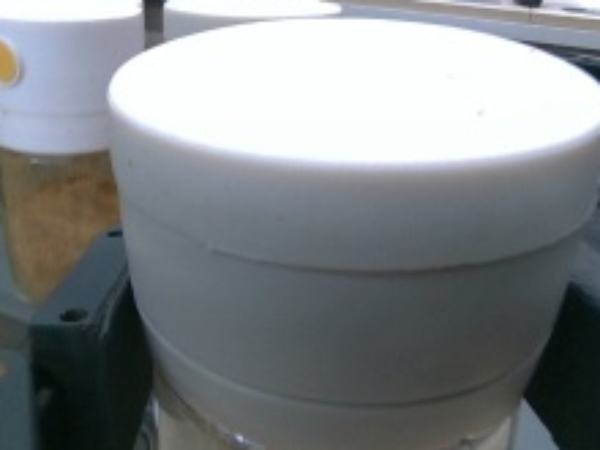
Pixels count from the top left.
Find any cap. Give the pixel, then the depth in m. x=366, y=167, 0.051 metres
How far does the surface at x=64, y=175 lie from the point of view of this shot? 0.211 metres
